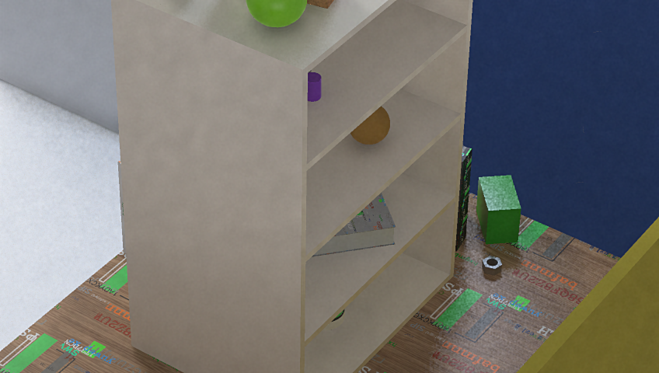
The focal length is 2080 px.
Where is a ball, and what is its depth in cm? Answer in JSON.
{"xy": [373, 127], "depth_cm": 274.8}
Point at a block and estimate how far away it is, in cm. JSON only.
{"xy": [498, 209], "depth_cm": 305.8}
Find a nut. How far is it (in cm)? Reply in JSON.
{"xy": [492, 266], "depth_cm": 303.6}
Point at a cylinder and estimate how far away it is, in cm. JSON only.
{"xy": [314, 86], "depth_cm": 259.9}
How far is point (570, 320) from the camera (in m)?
2.515
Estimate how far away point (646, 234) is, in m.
2.644
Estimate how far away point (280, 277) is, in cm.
263.9
